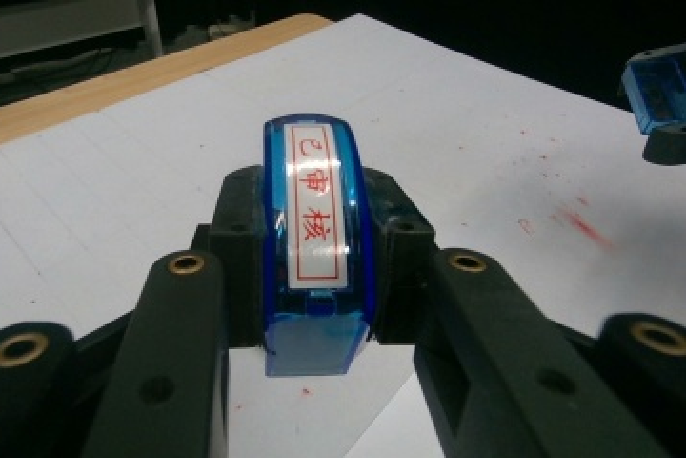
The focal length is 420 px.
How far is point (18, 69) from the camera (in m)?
1.48
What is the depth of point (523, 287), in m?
0.26
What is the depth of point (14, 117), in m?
0.40
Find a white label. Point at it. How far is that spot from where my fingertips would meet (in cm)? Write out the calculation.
Where the fingertips would meet: at (302, 211), depth: about 10.8 cm
White label: at (315, 222), depth: about 8.7 cm
Ahead = object depth - fingertip depth = 8.7 - 10.8 = -2.1 cm
Right of the fingertips: about 0.2 cm
Down from the fingertips: about 0.3 cm
Distance = sqrt(ahead^2 + right^2 + down^2) = sqrt((-2.1)^2 + 0.2^2 + 0.3^2) = 2.1 cm
